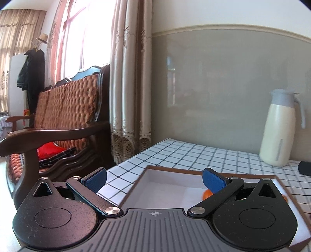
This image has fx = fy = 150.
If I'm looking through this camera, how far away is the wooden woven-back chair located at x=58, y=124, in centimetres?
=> 95.2 cm, roughly.
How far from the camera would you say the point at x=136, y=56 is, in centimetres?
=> Looks like 59.8 cm.
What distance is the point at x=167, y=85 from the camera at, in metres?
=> Estimated at 0.666 m.
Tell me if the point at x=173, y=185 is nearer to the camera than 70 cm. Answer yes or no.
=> Yes.
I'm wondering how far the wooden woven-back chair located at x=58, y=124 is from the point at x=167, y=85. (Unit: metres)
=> Close to 0.877 m.
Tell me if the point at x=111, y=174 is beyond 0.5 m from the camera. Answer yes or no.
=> No.
